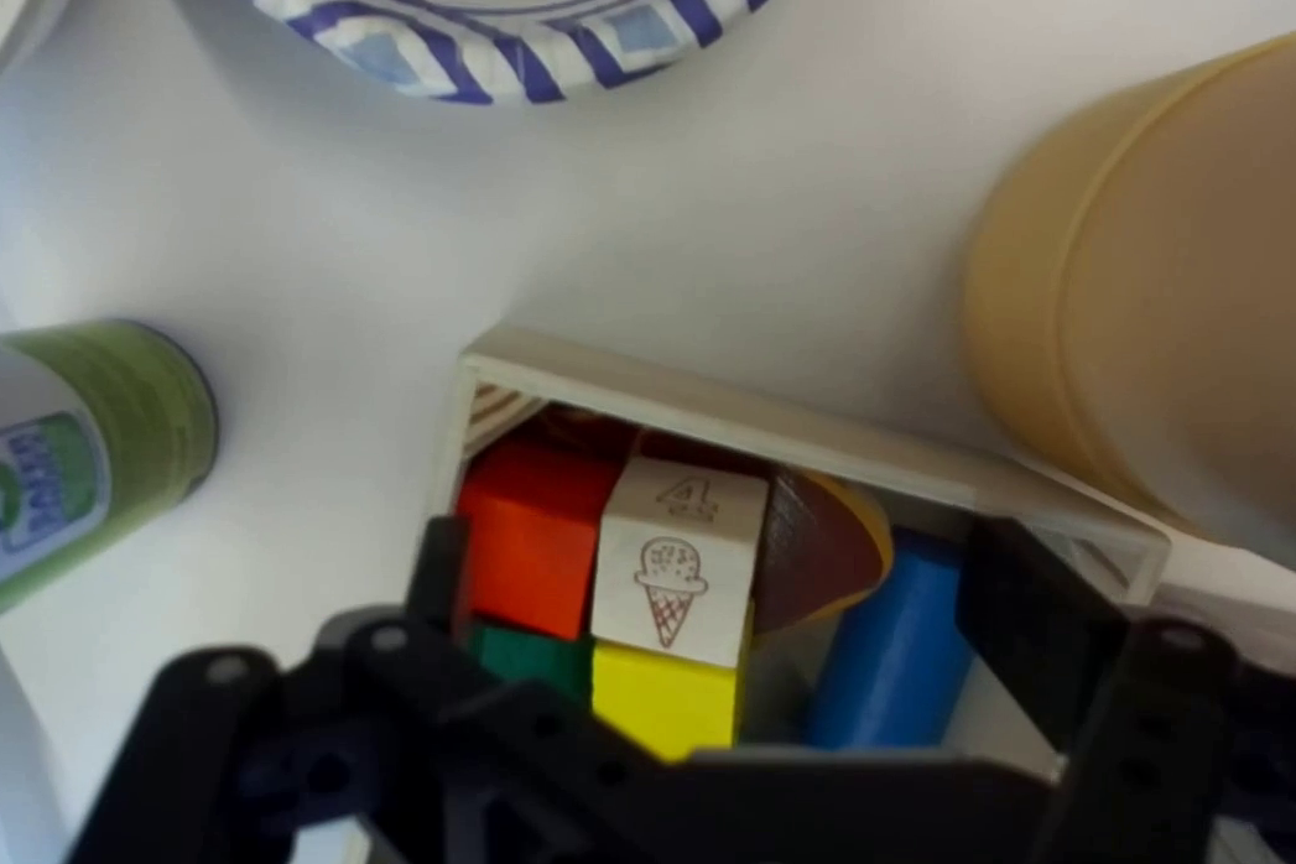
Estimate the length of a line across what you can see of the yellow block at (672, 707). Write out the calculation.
Real span: about 3.0 cm
Endpoints: (592, 693), (737, 719)
Span in the image = sqrt((737 - 592)^2 + (719 - 693)^2) = 147 px
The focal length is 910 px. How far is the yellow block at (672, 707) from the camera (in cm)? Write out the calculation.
Distance = focal length * real span / span in the image = 910 * 3.0 / 147 = 18.6 cm
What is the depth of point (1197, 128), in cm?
15.0
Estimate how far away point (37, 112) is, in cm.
20.9
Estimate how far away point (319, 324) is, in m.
0.217
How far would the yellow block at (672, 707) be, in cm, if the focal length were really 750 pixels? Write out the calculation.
Distance = focal length * real span / span in the image = 750 * 3.0 / 147 = 15.3 cm
